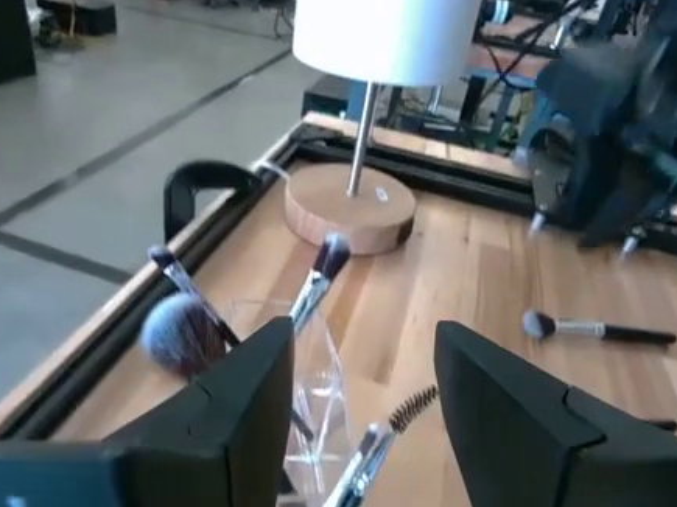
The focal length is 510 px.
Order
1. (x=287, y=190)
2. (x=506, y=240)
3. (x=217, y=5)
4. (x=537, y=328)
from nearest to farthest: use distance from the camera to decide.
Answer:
(x=537, y=328)
(x=287, y=190)
(x=506, y=240)
(x=217, y=5)

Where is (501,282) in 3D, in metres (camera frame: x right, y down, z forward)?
(0.163, 0.029, 0.506)

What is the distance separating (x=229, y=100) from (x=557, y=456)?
3.394 metres

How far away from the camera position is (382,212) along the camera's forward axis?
0.521m

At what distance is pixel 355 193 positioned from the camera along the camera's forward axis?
1.780 feet

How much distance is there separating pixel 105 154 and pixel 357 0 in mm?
2303

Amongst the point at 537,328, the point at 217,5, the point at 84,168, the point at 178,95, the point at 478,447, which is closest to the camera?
the point at 478,447

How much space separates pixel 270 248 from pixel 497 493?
16.85 inches

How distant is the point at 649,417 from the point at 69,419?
16.33 inches

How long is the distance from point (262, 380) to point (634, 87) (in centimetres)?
27.7

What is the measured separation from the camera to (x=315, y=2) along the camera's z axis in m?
0.409

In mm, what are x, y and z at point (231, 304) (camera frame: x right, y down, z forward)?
(-90, 42, 420)

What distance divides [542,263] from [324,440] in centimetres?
33.8

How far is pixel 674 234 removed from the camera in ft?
1.963

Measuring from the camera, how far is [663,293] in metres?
0.533

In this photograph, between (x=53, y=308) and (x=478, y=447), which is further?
(x=53, y=308)

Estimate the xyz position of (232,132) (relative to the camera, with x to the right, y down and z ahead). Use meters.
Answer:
(-0.591, -0.671, 2.804)

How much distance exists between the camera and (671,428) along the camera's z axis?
1.231ft

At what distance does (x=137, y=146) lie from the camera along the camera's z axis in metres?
2.494

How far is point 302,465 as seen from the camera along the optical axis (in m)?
0.310

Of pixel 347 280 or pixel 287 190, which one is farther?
pixel 287 190

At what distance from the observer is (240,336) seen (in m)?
0.393
